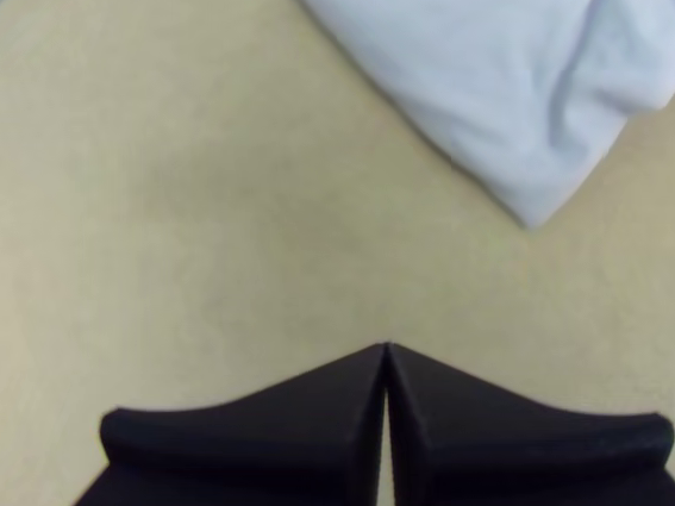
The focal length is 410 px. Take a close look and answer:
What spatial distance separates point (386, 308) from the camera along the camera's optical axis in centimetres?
19.8

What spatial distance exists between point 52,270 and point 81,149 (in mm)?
66

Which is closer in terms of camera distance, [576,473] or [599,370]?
[576,473]

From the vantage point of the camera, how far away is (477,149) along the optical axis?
0.679 feet

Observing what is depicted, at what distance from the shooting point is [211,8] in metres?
0.213

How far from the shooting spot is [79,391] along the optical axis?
0.170m

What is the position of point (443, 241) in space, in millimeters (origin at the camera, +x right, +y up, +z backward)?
(55, 6, -208)

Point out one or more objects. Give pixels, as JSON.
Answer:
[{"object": "t-shirt", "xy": [510, 50]}]

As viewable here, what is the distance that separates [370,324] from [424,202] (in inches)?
2.71

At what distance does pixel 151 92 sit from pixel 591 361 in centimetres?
30.0

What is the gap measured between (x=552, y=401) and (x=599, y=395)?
3.8 cm

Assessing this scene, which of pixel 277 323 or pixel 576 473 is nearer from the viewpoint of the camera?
pixel 576 473

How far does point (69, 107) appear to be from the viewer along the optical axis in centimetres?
19.1

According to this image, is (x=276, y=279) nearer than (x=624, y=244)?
Yes

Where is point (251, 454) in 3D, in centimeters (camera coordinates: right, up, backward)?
(-1.0, -2.2, -4.1)

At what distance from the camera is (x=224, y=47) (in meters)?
0.210

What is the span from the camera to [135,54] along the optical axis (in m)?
0.202

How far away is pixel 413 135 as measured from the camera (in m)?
0.216
